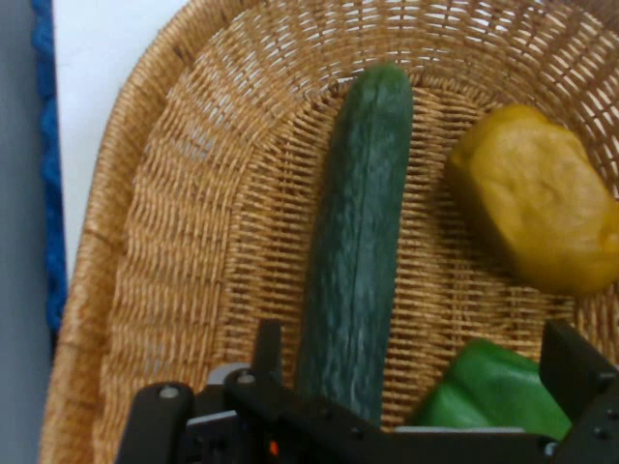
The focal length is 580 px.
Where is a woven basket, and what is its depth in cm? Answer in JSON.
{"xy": [163, 204], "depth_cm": 28.8}
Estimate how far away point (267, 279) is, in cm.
30.3
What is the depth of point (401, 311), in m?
0.288
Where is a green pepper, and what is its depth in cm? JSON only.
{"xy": [496, 389], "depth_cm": 21.8}
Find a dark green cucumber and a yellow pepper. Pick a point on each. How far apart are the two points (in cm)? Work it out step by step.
Dark green cucumber: at (357, 242), depth ≈ 24.6 cm
Yellow pepper: at (534, 202), depth ≈ 24.7 cm
Offset across the image ≈ 7.6 cm
Depth offset = 24.7 - 24.6 = 0.1 cm
Distance = √(offset across the image² + depth offset²) = √(7.6² + 0.1²) = 7.6 cm
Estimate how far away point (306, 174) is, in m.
0.317
